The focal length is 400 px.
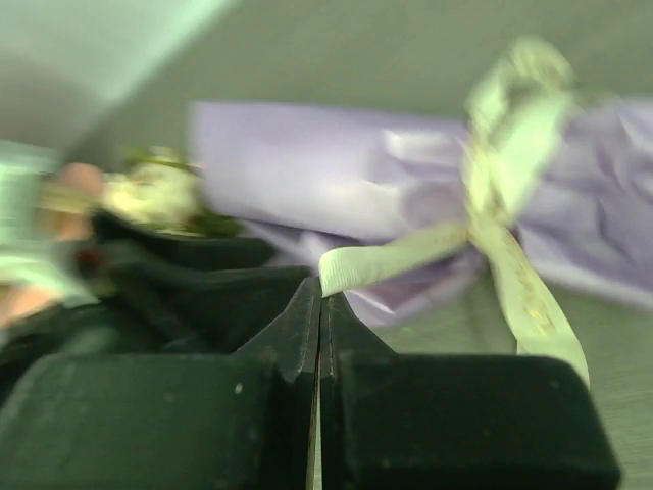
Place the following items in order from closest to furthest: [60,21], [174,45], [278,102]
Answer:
1. [278,102]
2. [60,21]
3. [174,45]

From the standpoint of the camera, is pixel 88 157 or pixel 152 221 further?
pixel 88 157

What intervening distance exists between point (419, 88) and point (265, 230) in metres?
0.169

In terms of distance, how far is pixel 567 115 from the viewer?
0.706 feet

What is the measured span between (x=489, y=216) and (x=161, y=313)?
17.8 centimetres

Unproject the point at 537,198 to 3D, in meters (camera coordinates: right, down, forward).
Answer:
(0.115, -0.025, 0.219)

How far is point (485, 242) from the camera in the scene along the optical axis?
223 millimetres

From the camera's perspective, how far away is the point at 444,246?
214mm

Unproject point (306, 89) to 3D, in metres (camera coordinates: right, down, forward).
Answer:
(-0.021, -0.151, 0.387)

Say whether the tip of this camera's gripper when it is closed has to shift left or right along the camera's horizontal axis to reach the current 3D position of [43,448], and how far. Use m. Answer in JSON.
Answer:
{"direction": "left", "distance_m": 0.018}

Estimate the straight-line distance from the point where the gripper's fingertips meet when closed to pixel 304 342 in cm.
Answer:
6.2

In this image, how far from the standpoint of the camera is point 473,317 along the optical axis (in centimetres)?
27.4

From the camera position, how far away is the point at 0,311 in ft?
2.090

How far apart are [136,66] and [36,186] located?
47.1 cm

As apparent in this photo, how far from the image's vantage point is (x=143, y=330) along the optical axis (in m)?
0.190

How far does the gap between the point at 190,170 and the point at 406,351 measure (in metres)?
0.221

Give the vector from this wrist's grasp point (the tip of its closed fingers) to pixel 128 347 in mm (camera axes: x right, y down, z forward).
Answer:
(-90, 30, 35)

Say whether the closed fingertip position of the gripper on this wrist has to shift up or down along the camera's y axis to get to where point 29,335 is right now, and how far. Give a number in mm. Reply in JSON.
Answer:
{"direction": "down", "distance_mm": 27}

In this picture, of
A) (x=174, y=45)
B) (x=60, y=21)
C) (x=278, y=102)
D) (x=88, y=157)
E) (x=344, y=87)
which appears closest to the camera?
(x=344, y=87)

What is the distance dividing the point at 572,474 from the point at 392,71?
35.1cm

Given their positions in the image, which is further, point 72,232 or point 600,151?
point 72,232

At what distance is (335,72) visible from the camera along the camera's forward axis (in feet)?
1.214

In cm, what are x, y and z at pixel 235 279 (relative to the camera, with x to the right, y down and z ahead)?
(-5.0, 1.9, 21.4)

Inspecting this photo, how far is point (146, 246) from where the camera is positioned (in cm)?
24.5

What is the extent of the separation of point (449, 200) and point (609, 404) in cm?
14.9

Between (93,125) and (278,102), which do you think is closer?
(278,102)

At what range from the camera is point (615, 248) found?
0.217 metres
